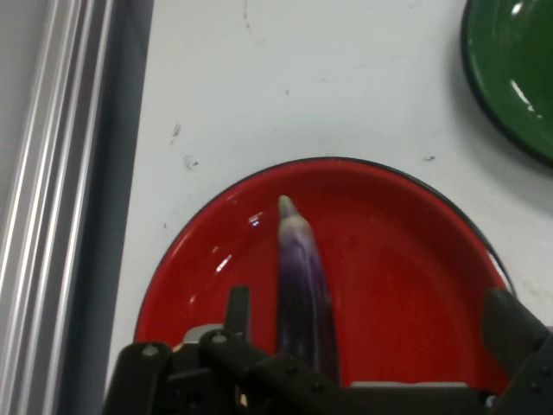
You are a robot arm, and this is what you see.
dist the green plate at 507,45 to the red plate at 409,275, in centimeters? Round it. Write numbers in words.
Sixteen centimetres
